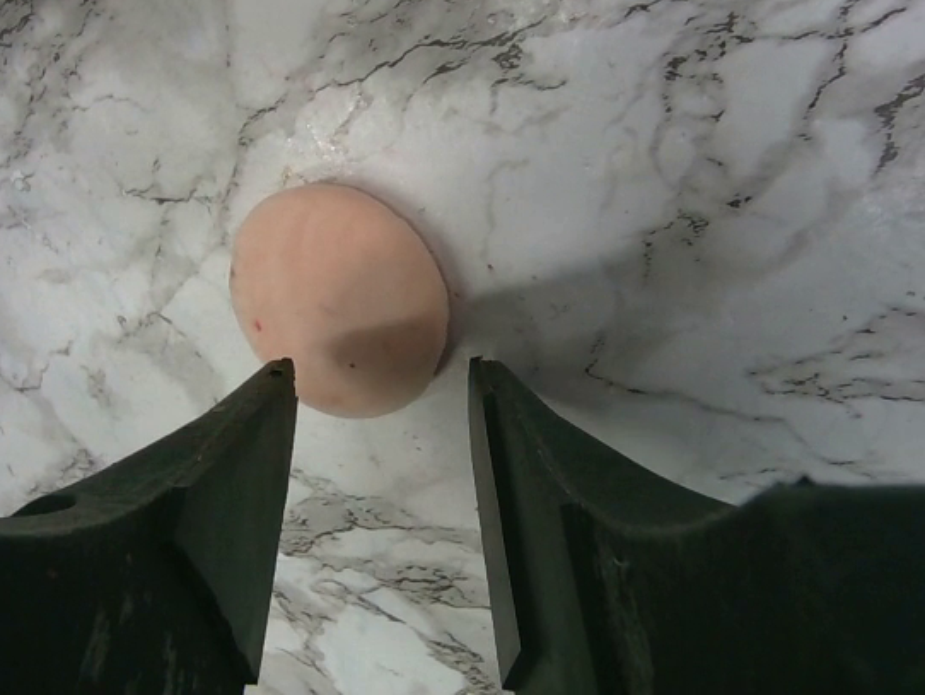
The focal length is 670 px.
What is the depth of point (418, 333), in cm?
15.0
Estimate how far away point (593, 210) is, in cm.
13.1
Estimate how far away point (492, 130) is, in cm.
13.4
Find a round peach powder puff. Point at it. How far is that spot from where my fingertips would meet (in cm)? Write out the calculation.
Where the fingertips would meet: at (385, 378), depth: about 14.9 cm
Round peach powder puff: at (343, 297), depth: about 15.2 cm
Forward = object depth - fingertip depth = 15.2 - 14.9 = 0.3 cm
Right of the fingertips: about -1.0 cm
Down from the fingertips: about -1.8 cm
Total distance = sqrt(forward^2 + right^2 + down^2) = sqrt(0.3^2 + (-1.0)^2 + (-1.8)^2) = 2.1 cm
